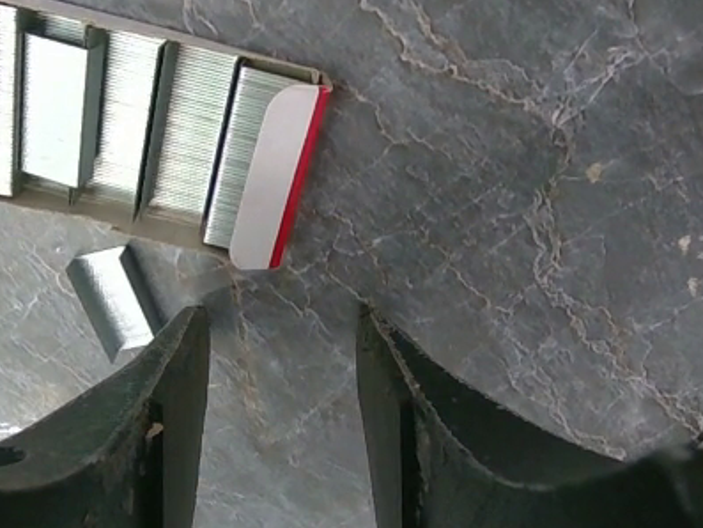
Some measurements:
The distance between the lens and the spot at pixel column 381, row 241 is 14 cm.
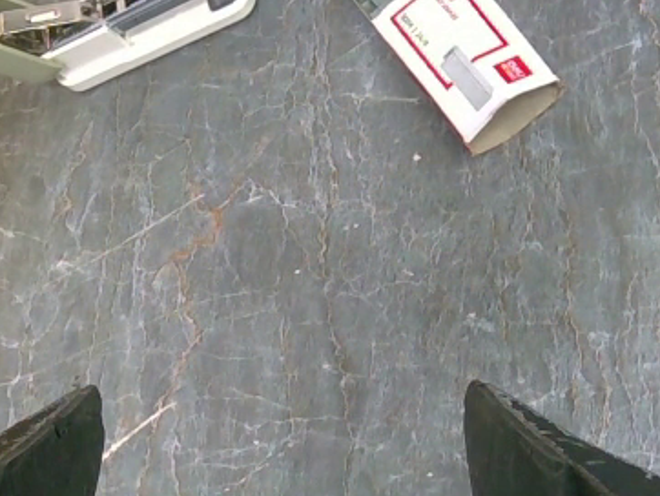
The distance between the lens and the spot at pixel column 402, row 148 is 28 cm.
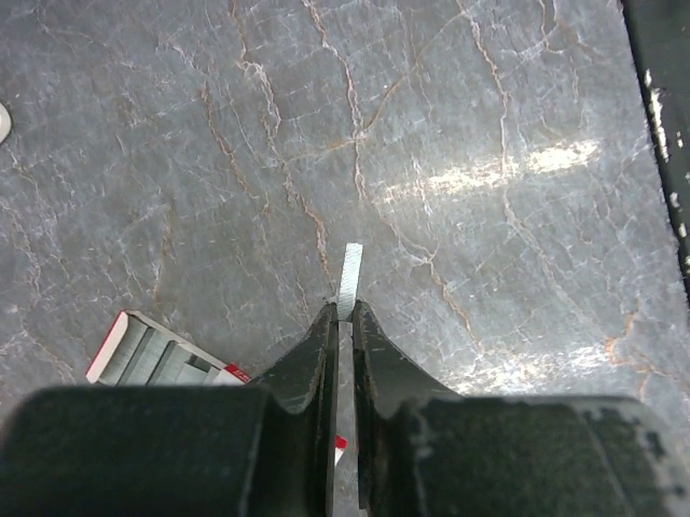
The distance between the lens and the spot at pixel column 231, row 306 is 21 cm.
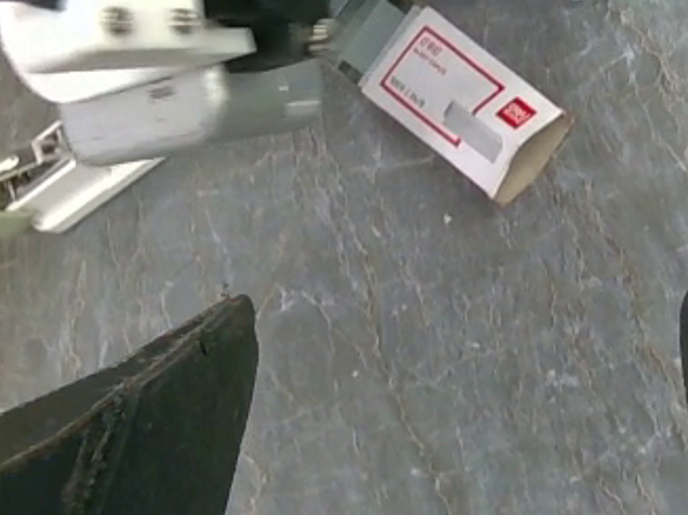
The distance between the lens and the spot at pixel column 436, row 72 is 28 cm.
